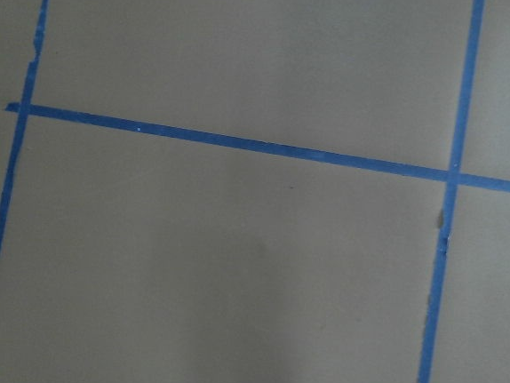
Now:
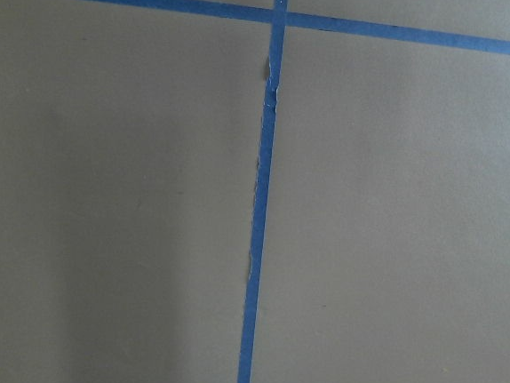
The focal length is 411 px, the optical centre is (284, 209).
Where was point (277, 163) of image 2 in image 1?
[446, 300]
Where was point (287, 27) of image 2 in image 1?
[459, 185]
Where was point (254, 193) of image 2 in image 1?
[424, 326]
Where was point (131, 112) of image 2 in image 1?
[323, 249]
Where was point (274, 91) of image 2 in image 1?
[446, 238]
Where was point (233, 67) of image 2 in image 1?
[411, 217]
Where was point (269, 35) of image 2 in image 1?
[444, 192]
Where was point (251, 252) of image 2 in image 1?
[418, 381]
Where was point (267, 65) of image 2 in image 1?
[441, 216]
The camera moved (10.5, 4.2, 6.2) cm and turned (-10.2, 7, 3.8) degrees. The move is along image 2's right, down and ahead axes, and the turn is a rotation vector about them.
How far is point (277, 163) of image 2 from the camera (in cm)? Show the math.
Match in image 1: (446, 300)
Lens distortion: small
Without the rotation = (446, 300) rotated by (10.2, -7, -3.8) degrees = (391, 215)
Disparity in x = 391 − 277 = 114 px
Pixels from centre = 391 − 284 = 107 px
Depth = (focal length × move right − pixels from centre × move ahead) / disparity = (411 × 10.5 − 107 × 6.2) / 114 = (4315.5 − 663.4) / 114 = 3652.1 / 114 = 32.0 cm
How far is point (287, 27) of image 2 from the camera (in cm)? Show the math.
Match in image 1: (459, 185)
Lens distortion: small
Without the rotation = (459, 185) rotated by (10.2, -7, -3.8) degrees = (402, 103)
Disparity in x = 402 − 287 = 115 px
Pixels from centre = 402 − 284 = 118 px
Depth = (focal length × move right − pixels from centre × move ahead) / disparity = (411 × 10.5 − 118 × 6.2) / 115 = (4315.5 − 731.6) / 115 = 3583.9 / 115 = 31.2 cm
